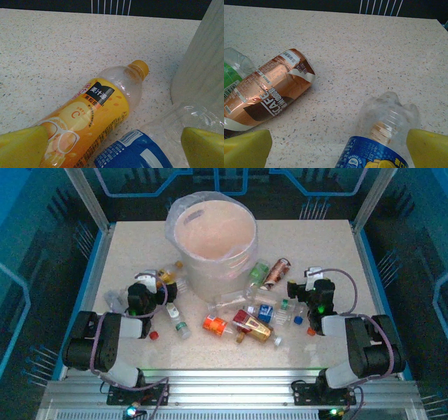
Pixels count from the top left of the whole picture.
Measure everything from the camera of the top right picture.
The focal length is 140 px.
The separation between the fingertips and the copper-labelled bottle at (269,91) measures 0.102 metres.
